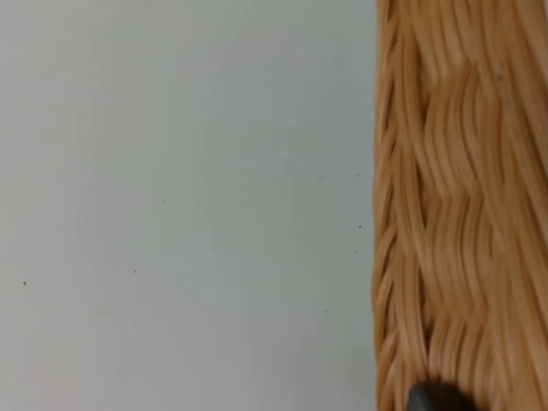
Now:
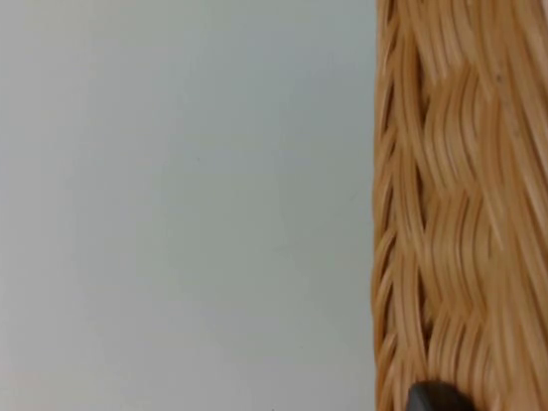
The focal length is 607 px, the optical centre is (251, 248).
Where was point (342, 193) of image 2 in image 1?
[204, 27]
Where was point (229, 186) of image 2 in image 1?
[66, 17]
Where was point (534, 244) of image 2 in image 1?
moved
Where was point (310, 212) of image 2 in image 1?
[167, 51]
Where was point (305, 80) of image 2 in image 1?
out of view
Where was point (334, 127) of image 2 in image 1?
out of view
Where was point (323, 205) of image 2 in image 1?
[182, 43]
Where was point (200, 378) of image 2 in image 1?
[47, 244]
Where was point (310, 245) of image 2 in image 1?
[169, 90]
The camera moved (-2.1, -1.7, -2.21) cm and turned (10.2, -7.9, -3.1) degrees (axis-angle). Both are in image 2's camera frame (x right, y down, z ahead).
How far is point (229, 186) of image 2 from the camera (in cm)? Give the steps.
Match in image 1: (66, 17)
Lens distortion: small
Corrected for the turn = (66, 17) rotated by (-10.2, 7.9, 3.1) degrees = (170, 132)
Shift in x = 170 - 229 = -59 px
Pixels from centre = 170 - 251 = -81 px
Depth = (focal length * move right - pixels from centre * move ahead) / shift = (607 * (-2.1) - (-81) * (-2.21)) / (-59) = (-1274.7 - 179.01) / (-59) = -1453.71 / (-59) = 24.6 cm
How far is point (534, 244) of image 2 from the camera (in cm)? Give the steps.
Match in image 1: it moved, so can't triangulate
Estimated depth ~ 8.1 cm
